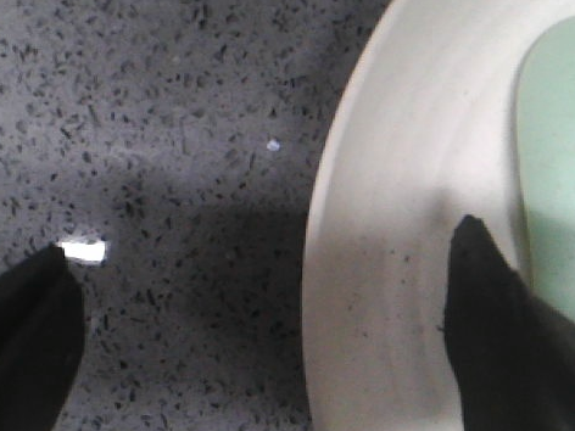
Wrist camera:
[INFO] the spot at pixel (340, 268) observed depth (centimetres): 13.3
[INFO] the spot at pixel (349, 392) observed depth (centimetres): 13.7
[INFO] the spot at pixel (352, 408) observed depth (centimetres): 13.7
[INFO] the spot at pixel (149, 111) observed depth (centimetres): 14.5
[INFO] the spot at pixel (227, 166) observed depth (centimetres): 14.7
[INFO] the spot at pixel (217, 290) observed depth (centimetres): 15.0
